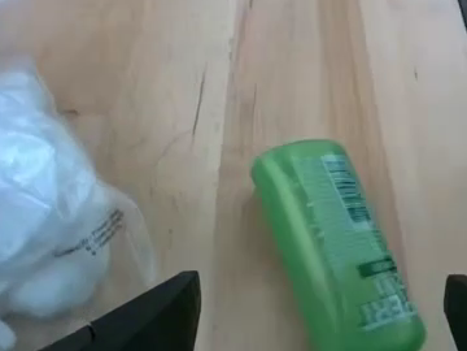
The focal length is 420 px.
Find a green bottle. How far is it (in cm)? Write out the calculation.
Pixel: (344, 277)
Opposite edges: (298, 304), (397, 269)
Size in pixels = sqrt((397 - 298)^2 + (304 - 269)^2) = 105 px
True size: about 3.4 cm
Depth = focal length * true size / size in pixels = 420 * 3.4 / 105 = 13.6 cm
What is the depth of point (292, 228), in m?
0.137
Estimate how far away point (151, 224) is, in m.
0.148
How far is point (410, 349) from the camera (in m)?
0.123
